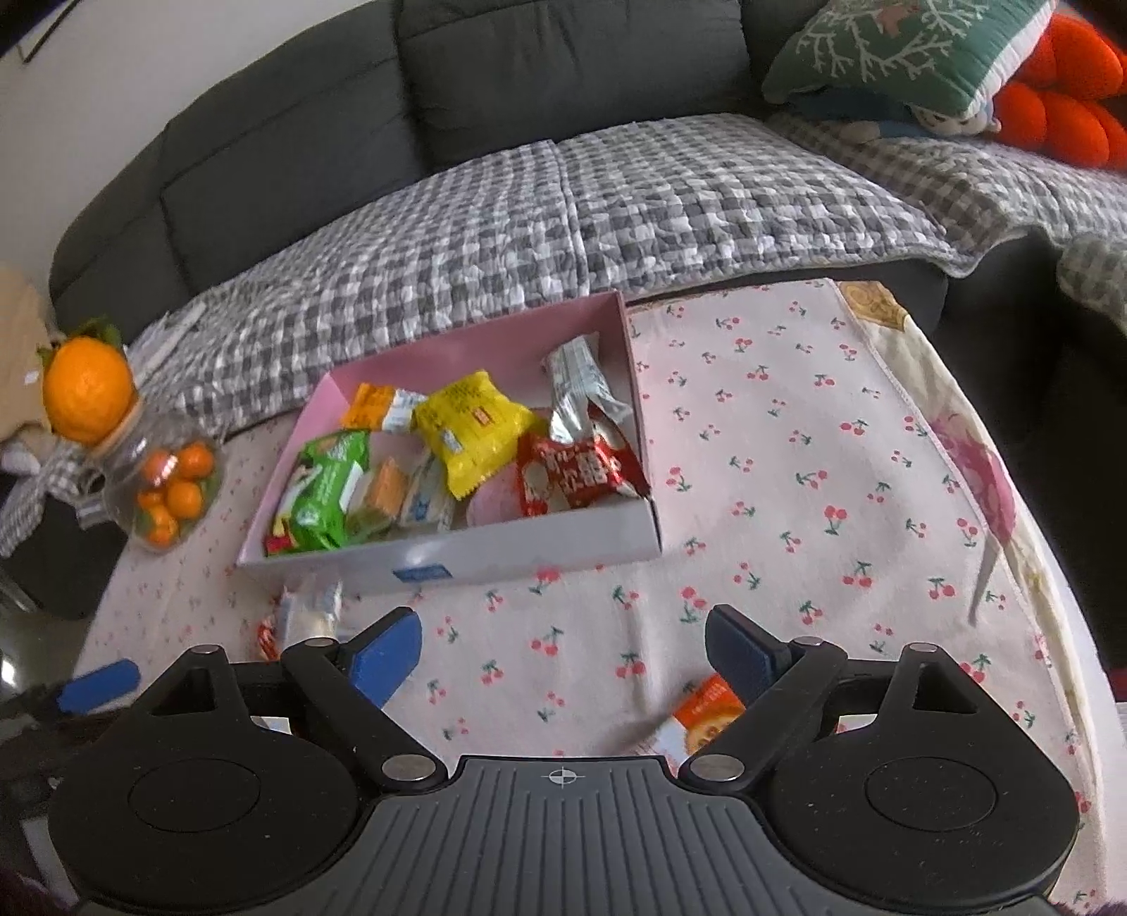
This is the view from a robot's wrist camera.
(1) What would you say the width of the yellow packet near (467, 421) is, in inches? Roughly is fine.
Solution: Around 2 inches.
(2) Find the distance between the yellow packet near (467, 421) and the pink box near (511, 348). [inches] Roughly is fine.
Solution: Around 5 inches.
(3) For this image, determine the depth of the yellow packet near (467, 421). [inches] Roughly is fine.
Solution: Around 11 inches.
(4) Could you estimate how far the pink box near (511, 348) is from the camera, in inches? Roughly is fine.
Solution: Around 15 inches.
